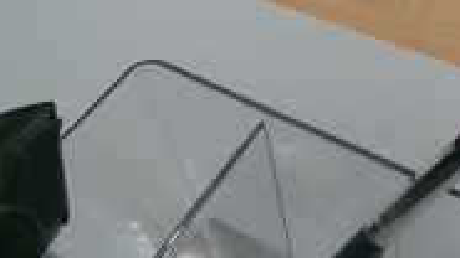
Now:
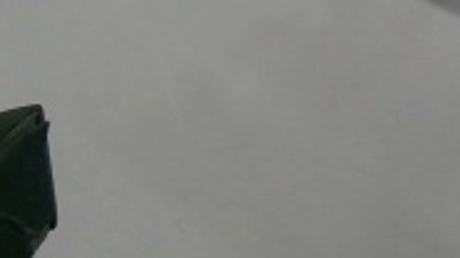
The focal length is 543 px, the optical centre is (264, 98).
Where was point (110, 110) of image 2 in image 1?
out of view
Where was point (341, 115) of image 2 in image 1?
out of view
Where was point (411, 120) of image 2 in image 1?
out of view
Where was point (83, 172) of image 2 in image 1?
out of view
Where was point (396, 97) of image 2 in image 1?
out of view
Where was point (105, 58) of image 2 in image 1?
out of view
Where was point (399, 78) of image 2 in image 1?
out of view
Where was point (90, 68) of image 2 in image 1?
out of view
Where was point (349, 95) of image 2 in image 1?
out of view
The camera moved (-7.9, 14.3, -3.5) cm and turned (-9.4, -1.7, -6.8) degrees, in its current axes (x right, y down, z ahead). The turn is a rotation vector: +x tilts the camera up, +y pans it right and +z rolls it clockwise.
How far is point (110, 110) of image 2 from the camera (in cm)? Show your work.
Match in image 1: out of view, so can't triangulate
Estimated depth: about 21.1 cm
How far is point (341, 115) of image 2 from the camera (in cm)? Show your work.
Match in image 1: out of view, so can't triangulate
Estimated depth: about 20.1 cm
